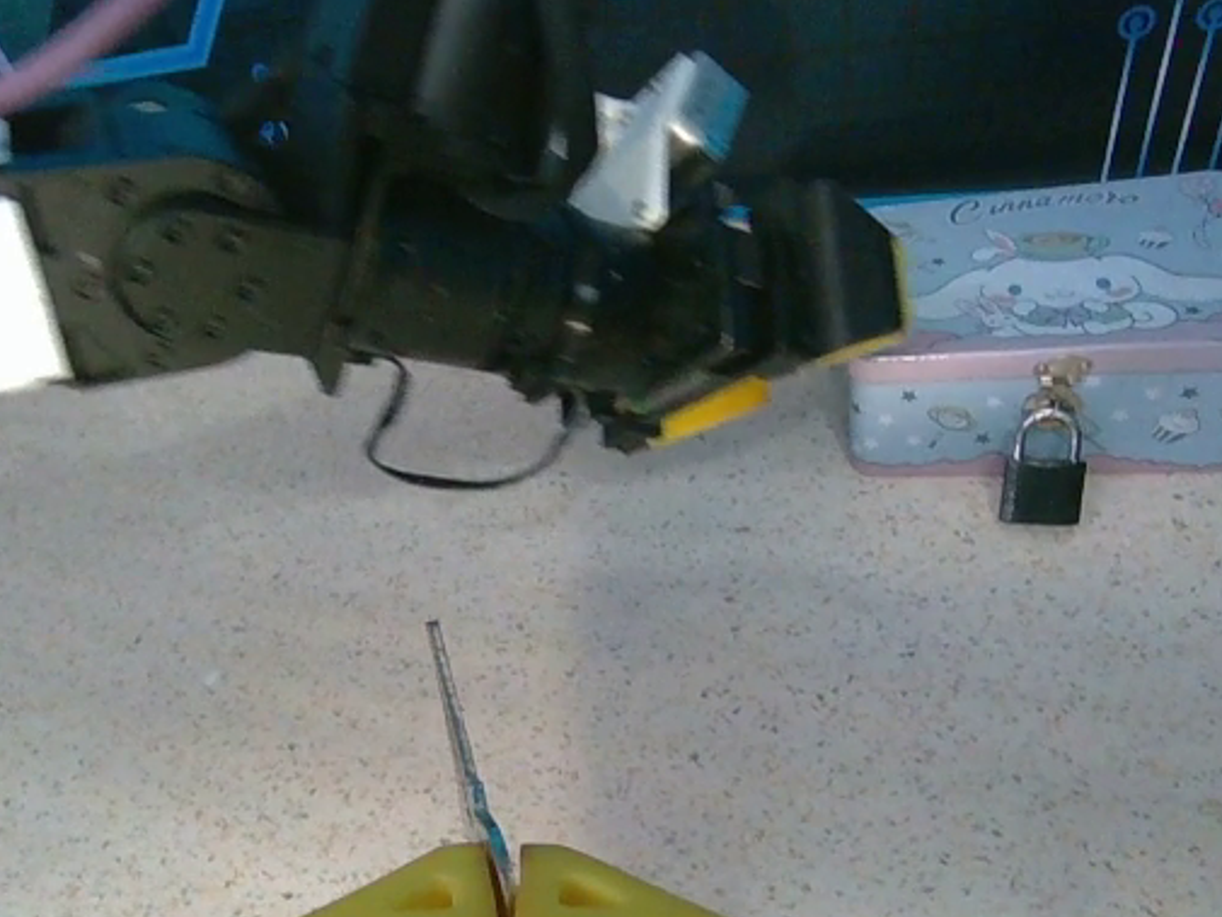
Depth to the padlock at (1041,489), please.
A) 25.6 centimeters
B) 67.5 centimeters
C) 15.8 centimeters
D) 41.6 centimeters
D
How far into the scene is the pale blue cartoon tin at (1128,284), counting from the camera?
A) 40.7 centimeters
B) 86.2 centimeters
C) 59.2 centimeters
A
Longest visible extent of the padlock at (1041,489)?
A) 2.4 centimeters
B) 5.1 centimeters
B
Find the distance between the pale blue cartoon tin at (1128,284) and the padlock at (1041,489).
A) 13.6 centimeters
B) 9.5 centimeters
B
